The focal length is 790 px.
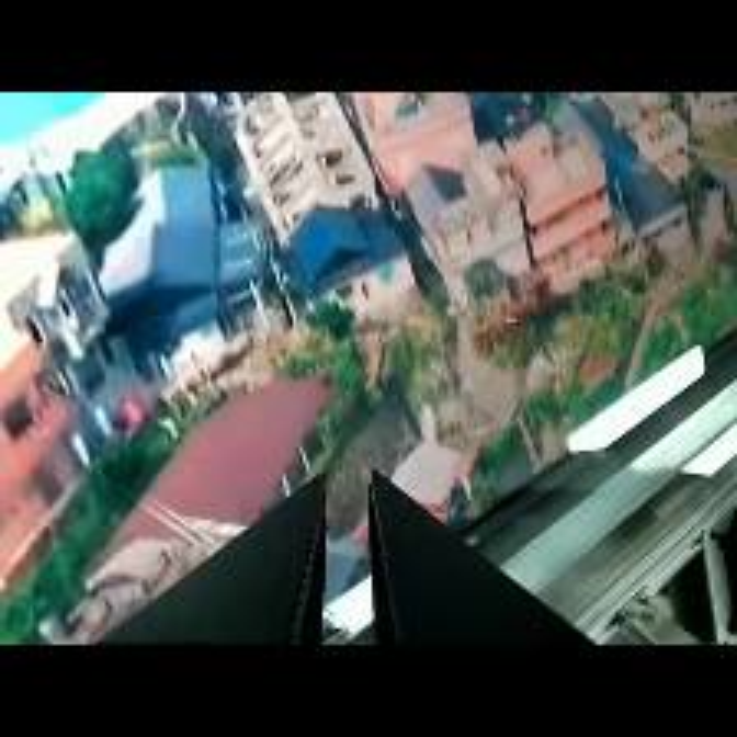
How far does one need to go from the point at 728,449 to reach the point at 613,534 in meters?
0.167

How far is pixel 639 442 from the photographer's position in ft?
2.174

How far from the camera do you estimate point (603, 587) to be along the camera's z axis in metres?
0.639

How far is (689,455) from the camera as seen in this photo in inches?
27.11

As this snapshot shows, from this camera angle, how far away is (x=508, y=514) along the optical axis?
0.597 metres

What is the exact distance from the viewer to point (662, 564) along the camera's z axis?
0.667 metres

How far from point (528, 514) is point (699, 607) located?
242mm

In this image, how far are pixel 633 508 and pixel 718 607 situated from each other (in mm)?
166

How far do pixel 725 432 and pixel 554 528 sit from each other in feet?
0.755

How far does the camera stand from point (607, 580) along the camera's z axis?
642mm

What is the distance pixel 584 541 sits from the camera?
2.024 ft

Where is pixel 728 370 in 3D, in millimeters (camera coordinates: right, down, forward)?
(352, -10, 722)

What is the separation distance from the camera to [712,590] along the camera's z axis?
715 millimetres

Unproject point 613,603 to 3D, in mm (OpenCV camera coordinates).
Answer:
(217, 179, 636)

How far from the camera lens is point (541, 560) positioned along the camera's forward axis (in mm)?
592

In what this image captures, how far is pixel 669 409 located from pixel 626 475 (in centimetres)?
8.8

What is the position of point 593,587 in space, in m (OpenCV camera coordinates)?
(0.201, 0.165, 0.634)
